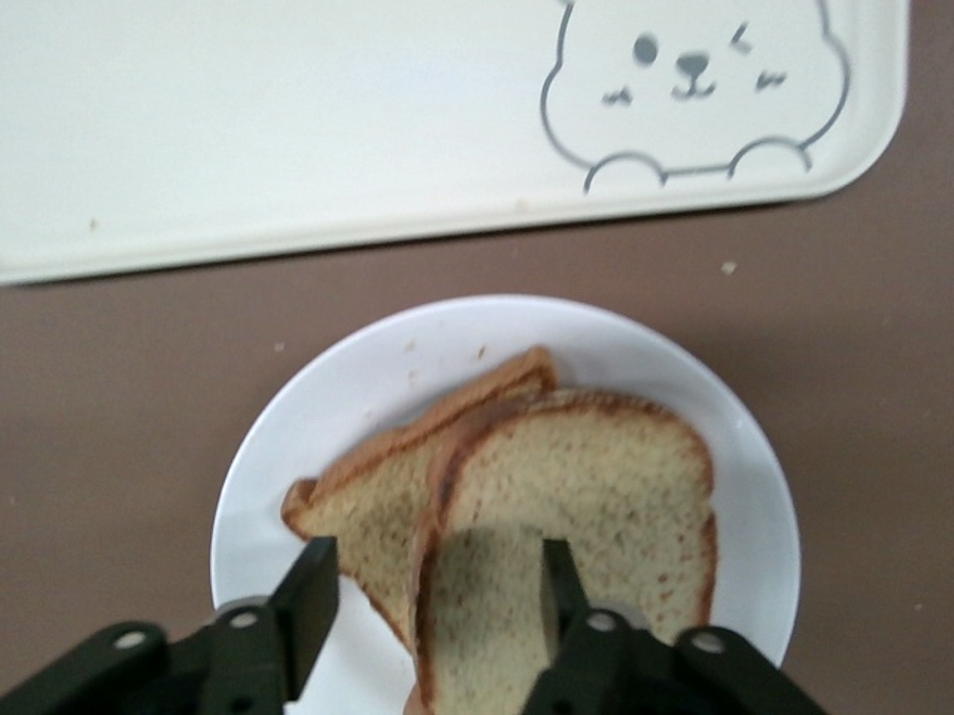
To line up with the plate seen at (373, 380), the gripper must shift left.
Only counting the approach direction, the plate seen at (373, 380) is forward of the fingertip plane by fifty-six millimetres.
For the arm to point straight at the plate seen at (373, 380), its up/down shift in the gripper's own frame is forty-six millimetres up.
